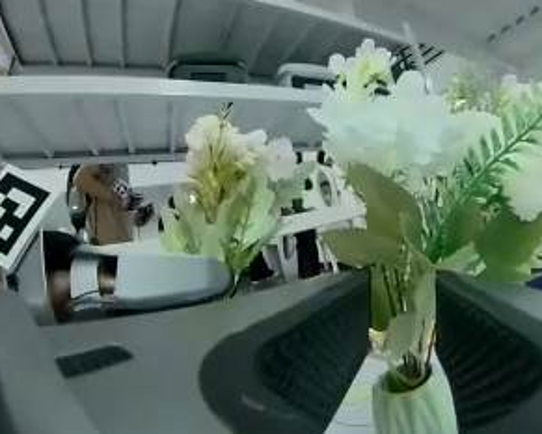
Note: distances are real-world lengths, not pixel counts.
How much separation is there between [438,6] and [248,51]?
2.347 metres

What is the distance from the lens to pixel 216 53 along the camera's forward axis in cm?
101.7

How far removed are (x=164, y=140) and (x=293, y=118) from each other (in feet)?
1.851

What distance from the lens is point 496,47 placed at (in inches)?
97.79

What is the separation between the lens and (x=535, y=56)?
2.622 m

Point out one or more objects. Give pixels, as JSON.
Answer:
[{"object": "vase", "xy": [410, 433]}]

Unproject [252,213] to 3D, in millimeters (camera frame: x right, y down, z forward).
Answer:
(-16, -3, 257)

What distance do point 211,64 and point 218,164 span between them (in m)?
0.929

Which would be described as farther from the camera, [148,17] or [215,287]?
[148,17]

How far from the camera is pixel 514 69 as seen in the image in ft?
9.668

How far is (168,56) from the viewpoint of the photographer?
4.280ft

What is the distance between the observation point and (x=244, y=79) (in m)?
1.042

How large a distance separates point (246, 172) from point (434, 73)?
4.552 m

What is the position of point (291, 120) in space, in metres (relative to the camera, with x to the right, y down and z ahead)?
(0.067, -0.388, 1.133)

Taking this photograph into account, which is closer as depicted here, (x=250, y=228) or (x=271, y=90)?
(x=250, y=228)

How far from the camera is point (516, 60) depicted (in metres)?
2.778

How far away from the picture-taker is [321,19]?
104.0cm
